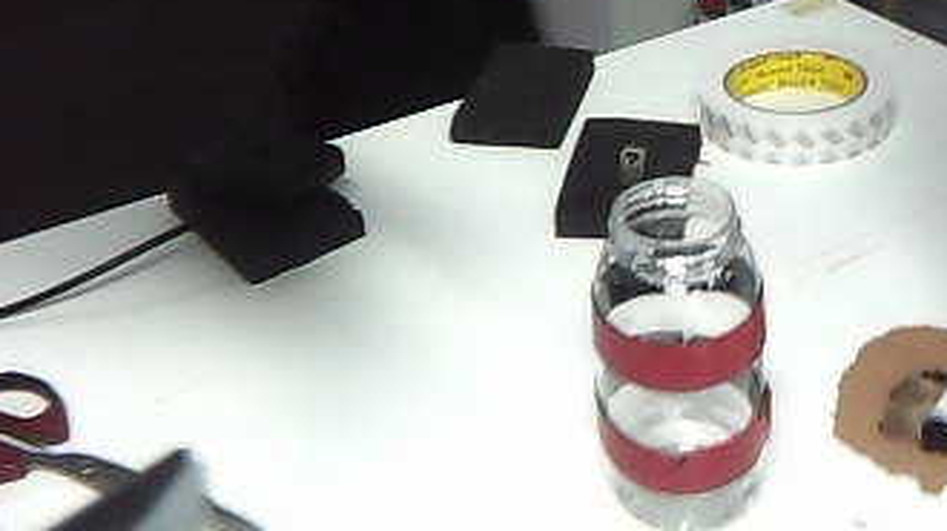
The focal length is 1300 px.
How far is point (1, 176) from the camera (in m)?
2.294
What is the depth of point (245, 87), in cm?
254.1
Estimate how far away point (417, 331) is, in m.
0.617
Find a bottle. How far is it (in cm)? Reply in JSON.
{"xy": [681, 391], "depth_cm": 45.5}
